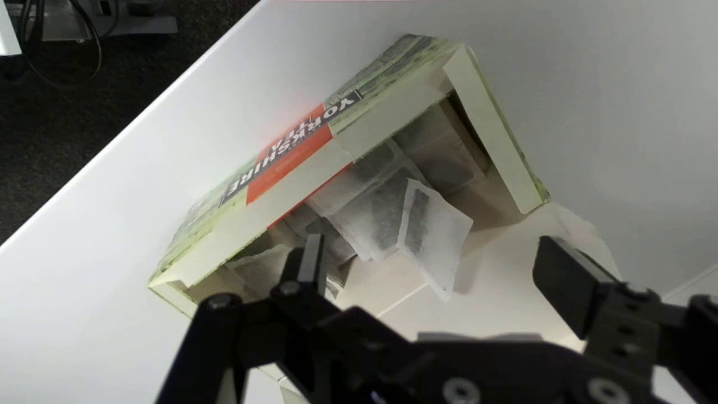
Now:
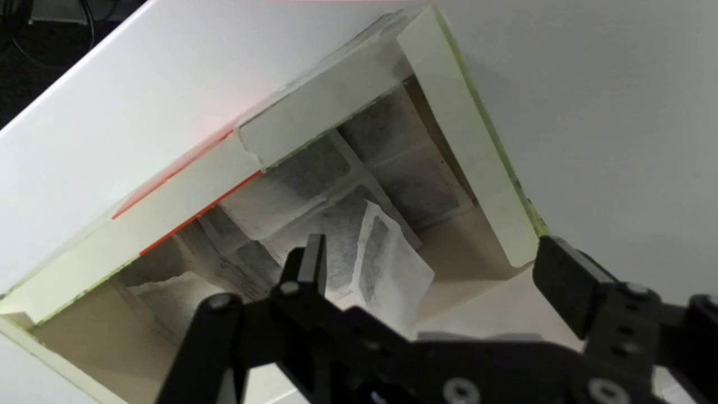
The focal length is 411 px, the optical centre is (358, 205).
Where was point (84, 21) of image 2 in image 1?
[83, 39]
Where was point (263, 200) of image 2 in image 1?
[332, 184]
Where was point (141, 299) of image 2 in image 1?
[236, 272]
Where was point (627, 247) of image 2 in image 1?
[602, 198]
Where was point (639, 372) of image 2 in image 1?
on the gripper
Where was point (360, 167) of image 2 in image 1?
[401, 154]
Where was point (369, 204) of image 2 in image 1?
[409, 181]
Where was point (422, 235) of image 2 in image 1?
[449, 200]
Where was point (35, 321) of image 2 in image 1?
[187, 285]
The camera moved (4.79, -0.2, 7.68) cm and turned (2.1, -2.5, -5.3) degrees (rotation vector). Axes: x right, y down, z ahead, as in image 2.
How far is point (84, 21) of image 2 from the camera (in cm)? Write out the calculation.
Match in image 1: (83, 39)
Lens distortion: small
With the camera's turn undone = (83, 39) rotated by (-2.1, 2.5, 5.3) degrees = (127, 38)
Parallax in x = 127 − 84 = 43 px
Pixels from centre = 127 − 358 = -231 px
Depth = (focal length × move right − pixels from centre × move ahead) / parallax = (411 × 4.79 − (-231) × 7.68) / 43 = (1968.69 − (-1774.08)) / 43 = 3742.77 / 43 = 87.0 cm
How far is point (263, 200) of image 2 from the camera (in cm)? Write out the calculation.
Match in image 1: (332, 184)
Lens distortion: small
With the camera's turn undone = (332, 184) rotated by (-2.1, 2.5, 5.3) degrees = (351, 198)
Parallax in x = 351 − 263 = 88 px
Pixels from centre = 351 − 358 = -7 px
Depth = (focal length × move right − pixels from centre × move ahead) / parallax = (411 × 4.79 − (-7) × 7.68) / 88 = (1968.69 − (-53.76)) / 88 = 2022.45 / 88 = 23.0 cm
